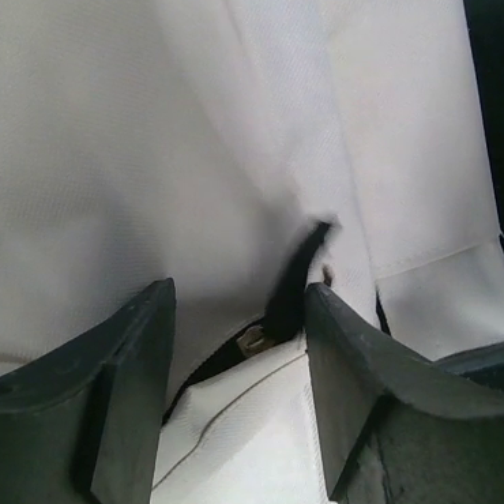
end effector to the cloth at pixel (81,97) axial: 24 mm
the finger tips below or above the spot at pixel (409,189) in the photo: Below
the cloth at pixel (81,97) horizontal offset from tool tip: Left: 38 mm
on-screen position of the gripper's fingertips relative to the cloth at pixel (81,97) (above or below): Below
